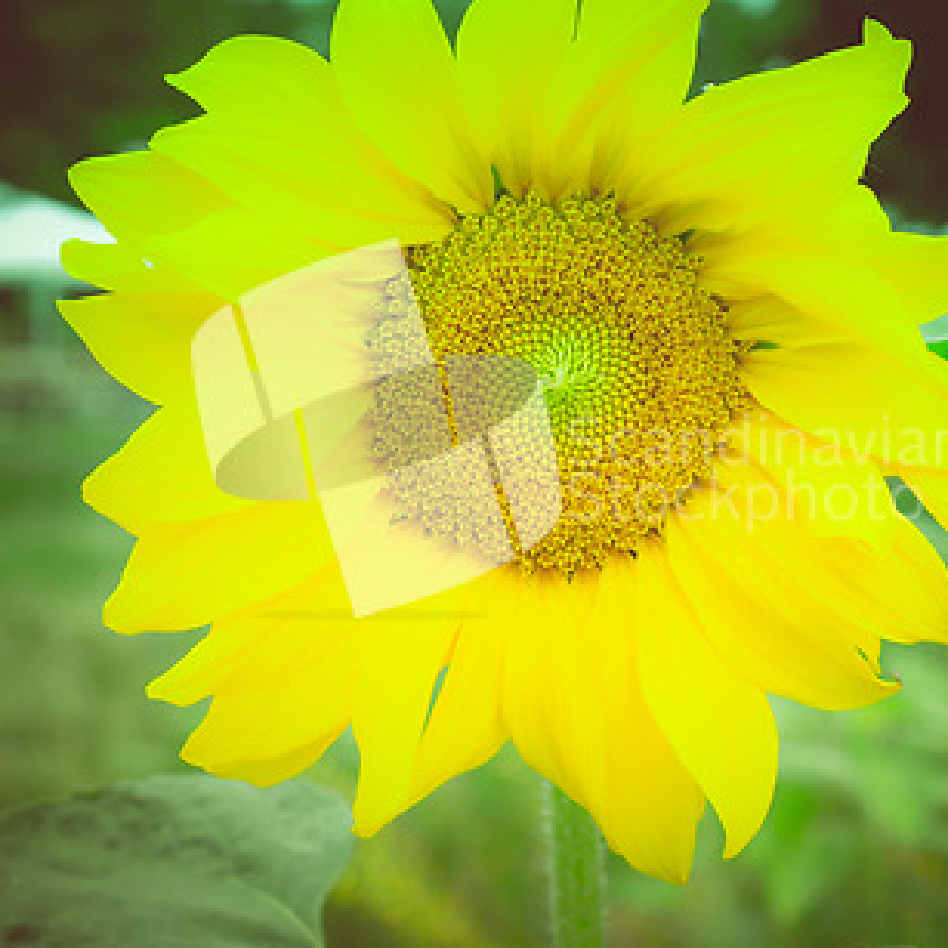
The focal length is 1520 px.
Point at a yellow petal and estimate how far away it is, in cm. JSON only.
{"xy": [637, 745], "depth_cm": 31.1}
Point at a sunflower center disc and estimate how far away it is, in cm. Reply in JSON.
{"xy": [582, 362], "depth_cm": 33.8}
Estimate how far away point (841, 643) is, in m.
0.30
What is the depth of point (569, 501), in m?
0.33
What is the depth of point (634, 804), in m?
0.31
